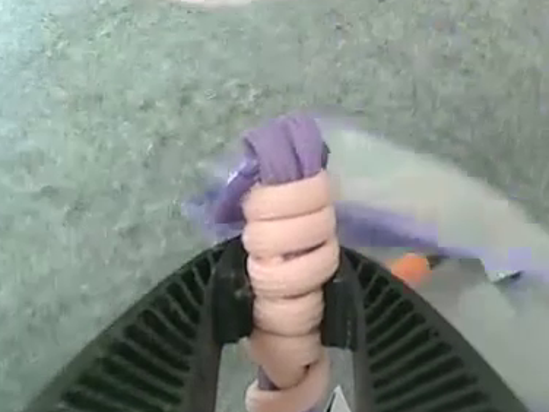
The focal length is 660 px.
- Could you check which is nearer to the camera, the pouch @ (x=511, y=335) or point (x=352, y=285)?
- Comparing how far the pouch @ (x=511, y=335) and point (x=352, y=285) are from the camera, the nearer is point (x=352, y=285).
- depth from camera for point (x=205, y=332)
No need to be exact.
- From the viewpoint of this photo, point (x=205, y=332) is 11cm away.
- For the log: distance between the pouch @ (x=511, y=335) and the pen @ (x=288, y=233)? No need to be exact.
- Going straight from the pouch @ (x=511, y=335) to the pen @ (x=288, y=233) covers 22cm.
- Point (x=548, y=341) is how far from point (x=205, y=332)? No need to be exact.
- The estimated distance from point (x=548, y=341) to point (x=205, y=332) is 24cm.
